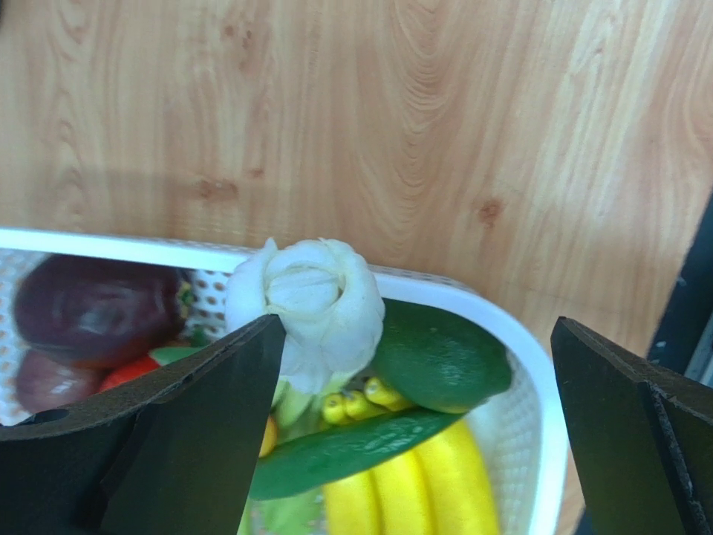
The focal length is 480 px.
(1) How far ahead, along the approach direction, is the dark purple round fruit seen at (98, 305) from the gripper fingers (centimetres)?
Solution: 6.6
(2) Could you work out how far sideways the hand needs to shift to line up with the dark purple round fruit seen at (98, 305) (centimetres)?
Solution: left 17.0
